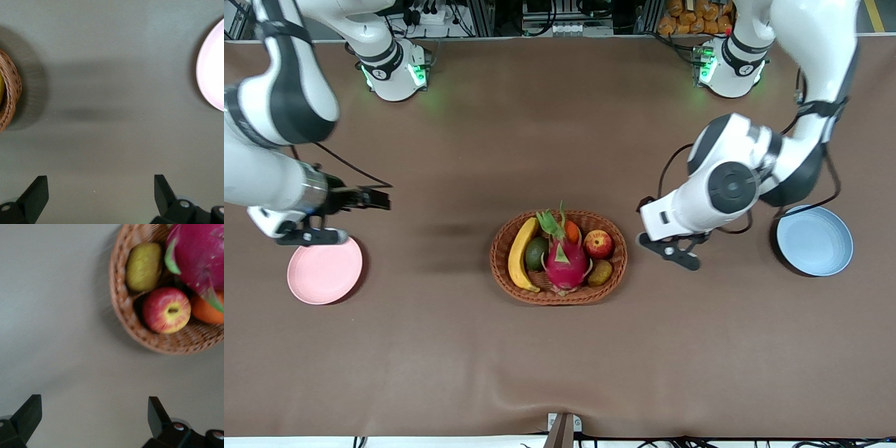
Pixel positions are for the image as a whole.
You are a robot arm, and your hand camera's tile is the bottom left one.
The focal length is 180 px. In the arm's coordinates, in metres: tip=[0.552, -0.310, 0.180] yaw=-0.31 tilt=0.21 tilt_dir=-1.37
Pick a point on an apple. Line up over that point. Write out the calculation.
Apple: at (166, 310)
Spot straight below the gripper: (90, 345)
Error right in the image ≈ 0.112 m
Error up in the image ≈ 0.072 m
Image right, in the arm's axes = (cos(yaw), sin(yaw)) = (cos(-0.31), sin(-0.31)) = (0.952, -0.305)
Image up, in the arm's axes = (-sin(yaw), cos(yaw)) = (0.305, 0.952)
Move = error right · image right + error up · image up = 0.112 · (0.952, -0.305) + 0.072 · (0.305, 0.952) = (0.129, 0.034) m
New position = tip + move = (0.552, -0.310) + (0.129, 0.034) = (0.681, -0.276) m
Length of the move = √(0.129² + 0.034²) = 0.133 m
Already lined up (within 0.02 m)? 0.133 ≥ 0.02, so no
